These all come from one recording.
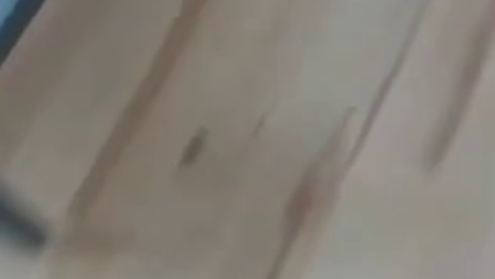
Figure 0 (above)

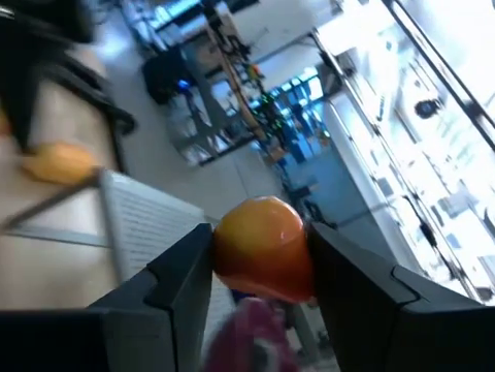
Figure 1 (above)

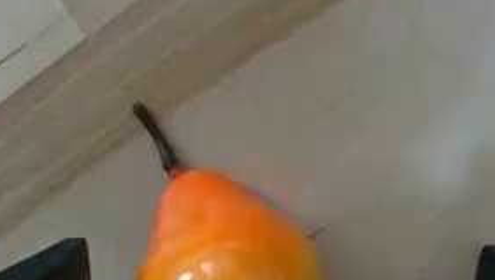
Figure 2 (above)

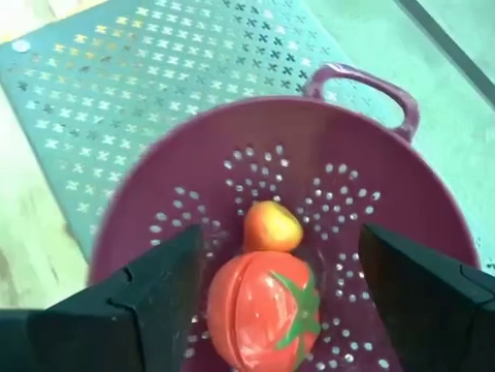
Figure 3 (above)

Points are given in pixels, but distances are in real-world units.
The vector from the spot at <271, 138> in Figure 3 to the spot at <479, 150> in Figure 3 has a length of 145.7 cm.
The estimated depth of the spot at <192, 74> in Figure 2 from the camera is 10.9 cm.
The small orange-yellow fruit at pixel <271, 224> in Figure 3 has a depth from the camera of 16.9 cm.
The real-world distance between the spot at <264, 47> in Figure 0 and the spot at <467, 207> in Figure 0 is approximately 14.6 cm.
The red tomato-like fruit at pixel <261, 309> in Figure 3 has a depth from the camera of 14.7 cm.
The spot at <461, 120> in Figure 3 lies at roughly 133.3 cm from the camera.
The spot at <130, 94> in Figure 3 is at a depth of 22.9 cm.
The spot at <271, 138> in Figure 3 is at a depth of 16.9 cm.
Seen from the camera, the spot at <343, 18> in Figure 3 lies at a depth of 146.5 cm.
